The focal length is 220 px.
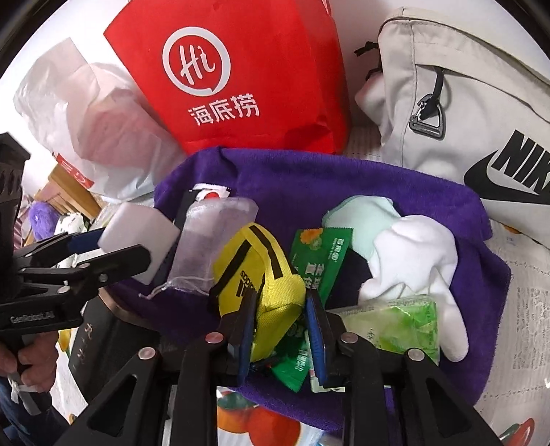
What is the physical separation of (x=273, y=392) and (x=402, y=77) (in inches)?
10.47

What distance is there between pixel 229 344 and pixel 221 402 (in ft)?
0.418

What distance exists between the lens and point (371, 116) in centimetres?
20.1

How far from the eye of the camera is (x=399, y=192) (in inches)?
6.87

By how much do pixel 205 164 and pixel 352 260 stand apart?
0.212m

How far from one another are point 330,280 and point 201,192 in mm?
188

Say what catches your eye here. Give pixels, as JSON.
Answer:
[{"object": "yellow pouch", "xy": [258, 278]}]

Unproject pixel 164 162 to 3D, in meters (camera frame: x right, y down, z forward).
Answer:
(-0.173, -0.098, 0.310)

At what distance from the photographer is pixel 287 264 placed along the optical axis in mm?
122

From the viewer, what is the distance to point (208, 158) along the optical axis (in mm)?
269

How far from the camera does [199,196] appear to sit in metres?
0.260

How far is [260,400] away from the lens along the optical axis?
0.104 metres

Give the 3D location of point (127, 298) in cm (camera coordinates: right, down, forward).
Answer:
(-14.1, 6.9, 17.0)

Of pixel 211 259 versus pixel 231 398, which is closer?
pixel 231 398

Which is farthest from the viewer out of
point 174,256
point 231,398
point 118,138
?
point 118,138

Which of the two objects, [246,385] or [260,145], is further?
[260,145]

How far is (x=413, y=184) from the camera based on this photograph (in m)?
0.165

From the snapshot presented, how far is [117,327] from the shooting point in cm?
14.0
